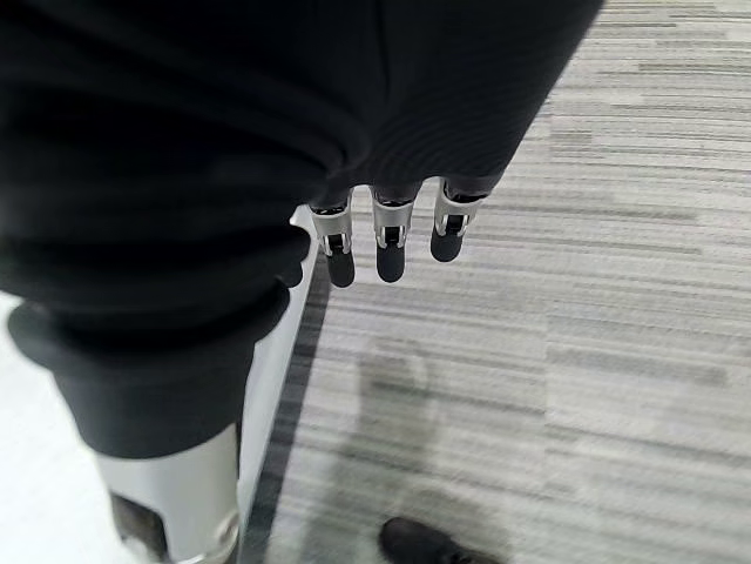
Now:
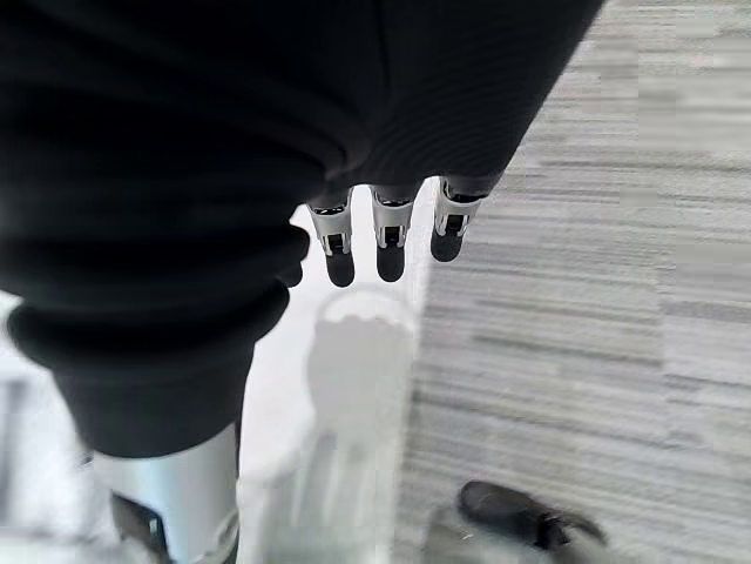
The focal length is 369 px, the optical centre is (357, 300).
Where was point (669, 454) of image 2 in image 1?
[544, 506]
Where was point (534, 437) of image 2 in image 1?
[420, 484]
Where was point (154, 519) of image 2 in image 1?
on the gripper
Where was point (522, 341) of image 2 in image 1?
[417, 385]
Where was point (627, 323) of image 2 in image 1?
[515, 371]
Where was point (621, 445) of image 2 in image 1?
[500, 495]
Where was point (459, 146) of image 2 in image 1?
on the gripper
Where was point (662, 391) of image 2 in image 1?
[541, 441]
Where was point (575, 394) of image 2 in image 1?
[461, 441]
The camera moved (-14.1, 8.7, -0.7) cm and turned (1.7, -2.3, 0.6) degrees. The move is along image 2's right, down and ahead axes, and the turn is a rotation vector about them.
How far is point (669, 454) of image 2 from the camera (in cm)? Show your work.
In image 1: (544, 506)
Lens distortion: small
Without the rotation = (544, 506) rotated by (-1.7, 2.3, -0.6) degrees = (569, 523)
Disparity in x = 569 - 669 = -100 px
Pixels from centre = 569 - 357 = 212 px
Depth = (focal length × move right - pixels from centre × move ahead) / disparity = (369 × (-14.1) - 212 × (-0.7)) / (-100) = (-5202.9 - (-148.4)) / (-100) = -5054.5 / (-100) = 50.5 cm
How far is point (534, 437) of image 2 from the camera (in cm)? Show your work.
In image 1: (420, 484)
Lens distortion: small
Without the rotation = (420, 484) rotated by (-1.7, 2.3, -0.6) degrees = (438, 499)
Disparity in x = 438 - 534 = -96 px
Pixels from centre = 438 - 357 = 81 px
Depth = (focal length × move right - pixels from centre × move ahead) / disparity = (369 × (-14.1) - 81 × (-0.7)) / (-96) = (-5202.9 - (-56.7)) / (-96) = -5146.2 / (-96) = 53.6 cm
